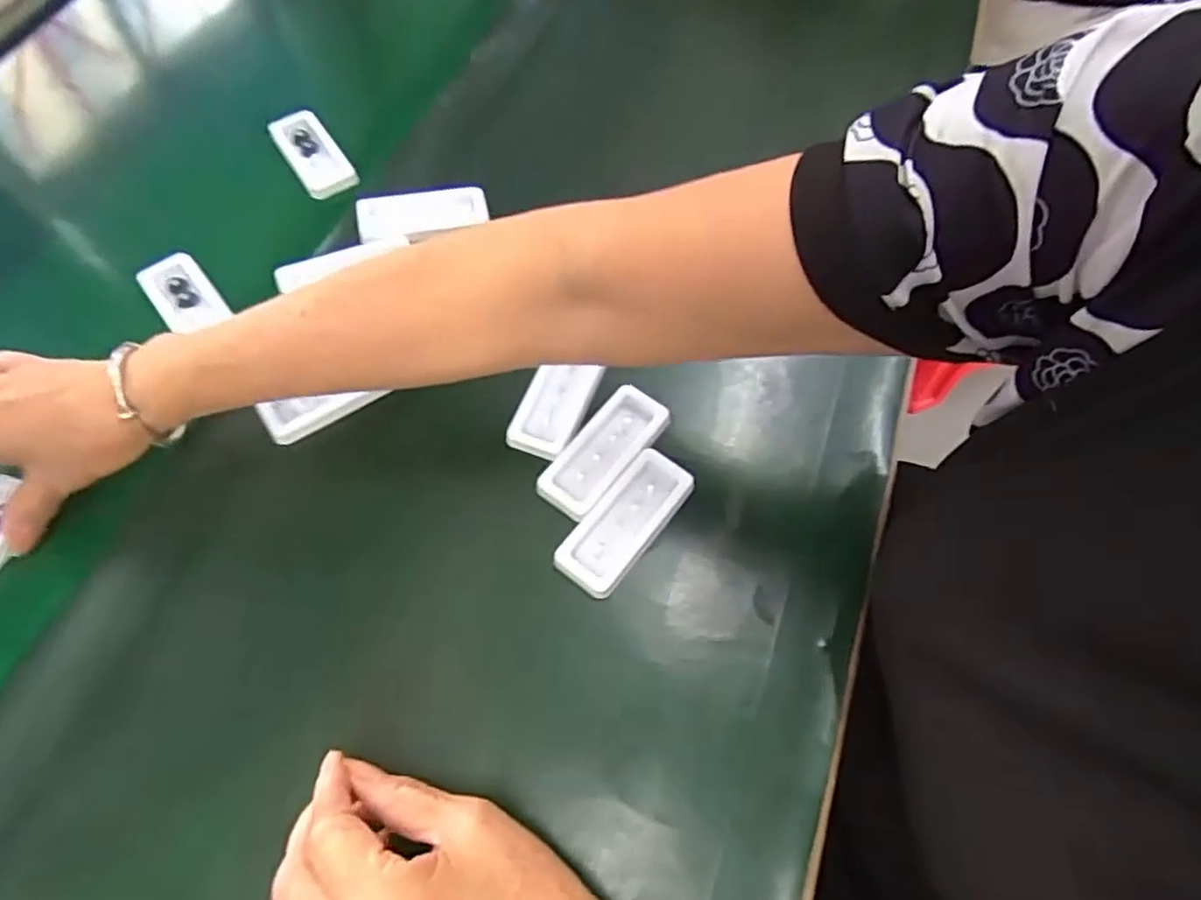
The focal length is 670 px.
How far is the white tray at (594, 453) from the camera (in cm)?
39.2
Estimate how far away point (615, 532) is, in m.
0.368
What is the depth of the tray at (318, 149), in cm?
51.6
